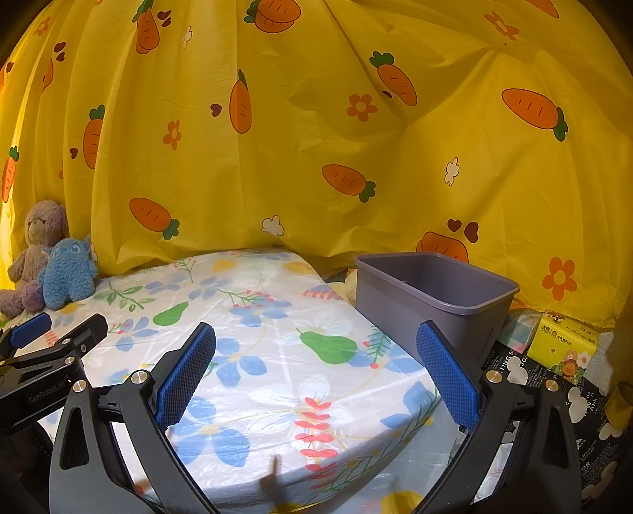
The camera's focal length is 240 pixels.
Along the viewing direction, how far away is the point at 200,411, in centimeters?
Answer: 20.4 centimeters
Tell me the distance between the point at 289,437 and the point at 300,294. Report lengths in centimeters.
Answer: 29.3 centimeters
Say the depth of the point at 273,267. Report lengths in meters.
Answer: 0.548 meters
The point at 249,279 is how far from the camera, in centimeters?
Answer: 50.7 centimeters
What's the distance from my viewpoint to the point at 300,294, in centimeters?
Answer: 46.0 centimeters
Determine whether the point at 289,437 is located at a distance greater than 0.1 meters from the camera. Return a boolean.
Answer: true
